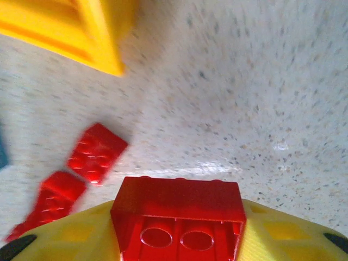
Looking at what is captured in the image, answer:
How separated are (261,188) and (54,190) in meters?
0.160

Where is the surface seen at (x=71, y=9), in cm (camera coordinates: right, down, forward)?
(-5.0, -5.9, 10.1)

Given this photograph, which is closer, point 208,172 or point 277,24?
point 277,24

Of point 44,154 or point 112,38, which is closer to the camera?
point 112,38

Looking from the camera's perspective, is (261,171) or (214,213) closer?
(214,213)

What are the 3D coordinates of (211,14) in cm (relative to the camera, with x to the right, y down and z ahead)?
(2.1, -6.9, 12.3)

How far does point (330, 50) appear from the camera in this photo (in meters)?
0.120

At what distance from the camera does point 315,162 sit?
146 millimetres

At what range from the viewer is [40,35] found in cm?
10.8

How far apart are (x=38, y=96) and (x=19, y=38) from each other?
2.37 inches

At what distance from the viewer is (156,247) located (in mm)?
77

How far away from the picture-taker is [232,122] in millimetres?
145

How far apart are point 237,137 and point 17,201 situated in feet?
0.733

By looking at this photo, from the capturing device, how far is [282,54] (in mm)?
125

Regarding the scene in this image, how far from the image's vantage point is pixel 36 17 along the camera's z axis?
97 mm

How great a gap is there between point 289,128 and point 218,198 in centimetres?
9.0

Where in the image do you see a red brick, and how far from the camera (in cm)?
[176, 209], 7.5 cm

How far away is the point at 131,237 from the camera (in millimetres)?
80
